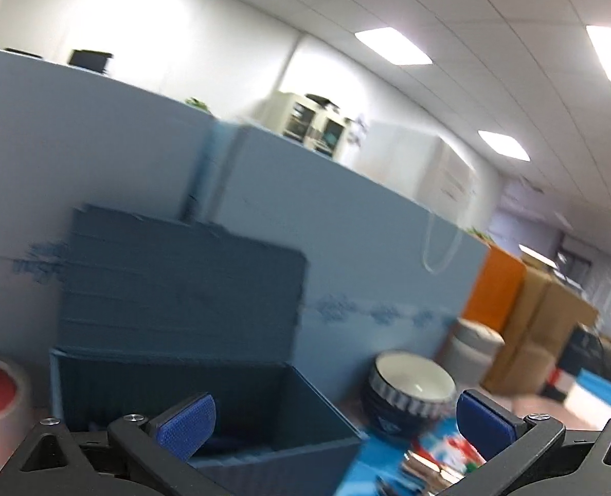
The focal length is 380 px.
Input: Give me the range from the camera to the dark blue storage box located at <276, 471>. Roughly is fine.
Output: 21 centimetres
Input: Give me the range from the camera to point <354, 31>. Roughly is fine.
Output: 346 centimetres
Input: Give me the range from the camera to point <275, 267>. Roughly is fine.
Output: 33 centimetres
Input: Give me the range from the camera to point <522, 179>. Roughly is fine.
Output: 555 centimetres
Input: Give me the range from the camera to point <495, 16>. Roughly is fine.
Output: 211 centimetres
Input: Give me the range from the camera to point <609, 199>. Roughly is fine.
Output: 411 centimetres
